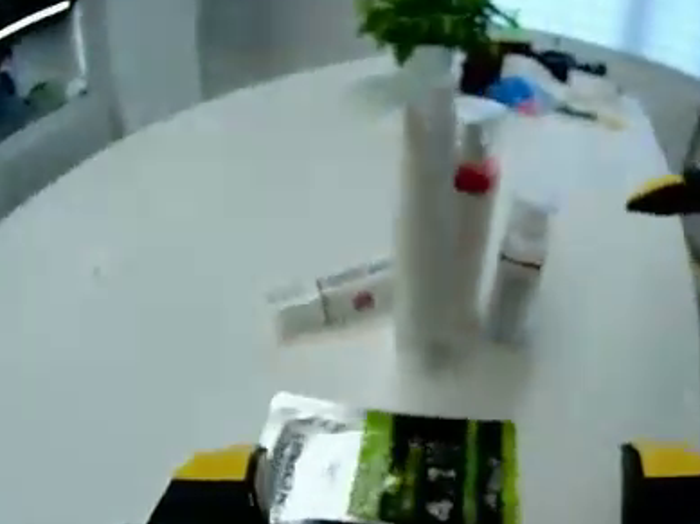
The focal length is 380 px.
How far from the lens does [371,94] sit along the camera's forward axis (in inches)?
35.22

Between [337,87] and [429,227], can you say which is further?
[337,87]

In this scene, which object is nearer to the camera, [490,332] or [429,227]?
[429,227]

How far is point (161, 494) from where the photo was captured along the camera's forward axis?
193mm

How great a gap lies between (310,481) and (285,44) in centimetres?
291.1

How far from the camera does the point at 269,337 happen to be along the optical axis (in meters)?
0.294

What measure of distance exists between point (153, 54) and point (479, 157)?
9.024 ft

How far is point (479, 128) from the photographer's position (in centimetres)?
19.9

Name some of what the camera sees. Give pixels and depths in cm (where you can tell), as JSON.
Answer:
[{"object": "white table", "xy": [90, 348]}, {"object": "tall white tube", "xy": [429, 231], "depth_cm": 18.3}, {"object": "red-collared pump bottle", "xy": [472, 186], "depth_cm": 21.1}, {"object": "small tube", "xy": [333, 298], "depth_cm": 29.0}, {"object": "small white bottle", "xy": [519, 267], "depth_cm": 21.8}, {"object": "potted plant", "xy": [436, 15], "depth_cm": 71.0}]

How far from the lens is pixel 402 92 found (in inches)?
35.91

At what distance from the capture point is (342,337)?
28.8 centimetres

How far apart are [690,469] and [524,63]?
917mm

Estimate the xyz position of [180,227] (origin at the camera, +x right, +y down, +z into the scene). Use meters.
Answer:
(-0.213, -0.044, 0.442)

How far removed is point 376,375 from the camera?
259 mm

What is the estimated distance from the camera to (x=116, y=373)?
27.2 cm

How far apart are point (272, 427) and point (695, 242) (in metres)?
1.405

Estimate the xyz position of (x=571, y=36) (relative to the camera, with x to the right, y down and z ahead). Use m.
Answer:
(1.109, -1.263, 1.552)

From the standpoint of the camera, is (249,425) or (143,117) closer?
(249,425)
